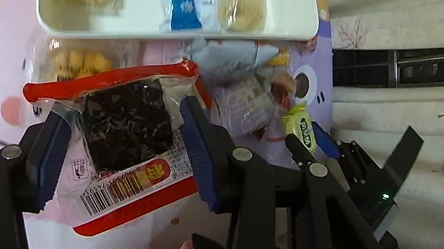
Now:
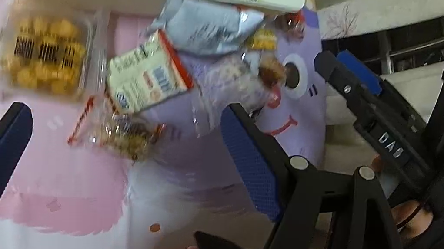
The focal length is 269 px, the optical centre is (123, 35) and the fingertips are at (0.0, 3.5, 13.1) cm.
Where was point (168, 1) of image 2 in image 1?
[194, 42]
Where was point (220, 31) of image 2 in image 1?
[239, 64]
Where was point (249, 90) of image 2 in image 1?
[261, 109]
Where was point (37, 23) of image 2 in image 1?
[72, 57]
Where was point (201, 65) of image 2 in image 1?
[221, 87]
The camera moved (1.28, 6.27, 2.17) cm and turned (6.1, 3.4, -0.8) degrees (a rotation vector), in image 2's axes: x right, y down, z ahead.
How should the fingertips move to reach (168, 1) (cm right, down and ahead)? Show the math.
In image 1: (194, 42)
Lens distortion: small
Without the rotation = (194, 42) rotated by (-6.1, -3.4, 0.8) degrees = (177, 71)
Disparity in y = 71 - 1 = 70 px
Pixels from centre = 71 - 35 = 36 px
Depth = (focal length · move down - pixels from centre · move ahead) / disparity = (269 · 6.27 - 36 · 2.17) / 70 = (1686.63 - 78.12) / 70 = 1608.51 / 70 = 23.0 cm
Right of the camera = (x - centre x) · depth / focal length = (168 - 123) · 23.0 / 269 = 3.8 cm
Down from the camera = (y - centre y) · depth / focal length = (1 - 35) · 23.0 / 269 = -2.9 cm
From the fingertips = (right, down, depth) - fingertips = (3.8, -2.9, 23.0) - (0.0, 3.5, 13.1) = (3.8, -6.4, 9.9) cm
Between the fingers? no
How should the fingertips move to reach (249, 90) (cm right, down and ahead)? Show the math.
In image 1: (261, 109)
Lens distortion: too large to triangulate
Depth by eye ≈ 26.1 cm
Right of the camera ≈ 13.5 cm
Down from the camera ≈ 5.9 cm
From the fingertips = (right, down, depth) - fingertips = (13.5, 5.9, 26.1) - (0.0, 3.5, 13.1) = (13.5, 2.4, 13.0) cm
Between the fingers? no
